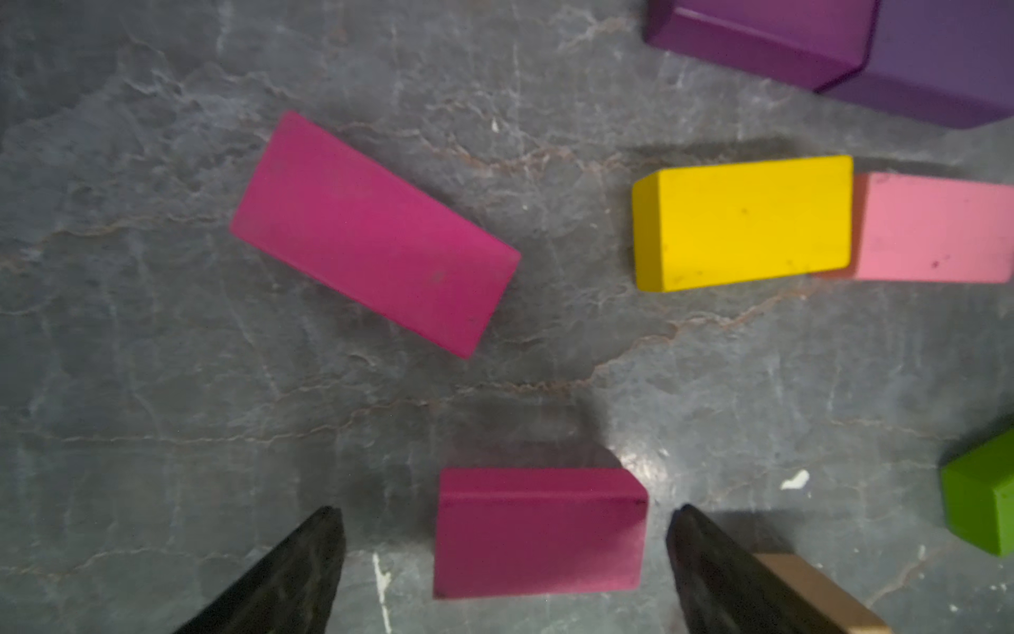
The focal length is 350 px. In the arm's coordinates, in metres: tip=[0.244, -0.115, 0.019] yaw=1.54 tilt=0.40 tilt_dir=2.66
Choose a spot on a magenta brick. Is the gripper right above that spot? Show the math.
Magenta brick: at (540, 533)
Spot straight below the gripper: (502, 521)
Offset right in the picture ≈ 0.010 m
Offset up in the picture ≈ -0.005 m
Picture right, in the arm's axes = (cos(yaw), sin(yaw)) = (cos(1.54), sin(1.54)) = (0.031, 1.000)
Picture up, in the arm's axes = (-sin(yaw), cos(yaw)) = (-1.000, 0.031)
Move = offset right × picture right + offset up × picture up = 0.010 × (0.031, 1.000) + (-0.005) × (-1.000, 0.031) = (0.005, 0.010) m
New position = tip + move = (0.244, -0.115) + (0.005, 0.010) = (0.249, -0.105) m
Length of the move = √(0.005² + 0.010²) = 0.011 m
Lined up (within 0.02 m)? 0.011 < 0.02, so yes
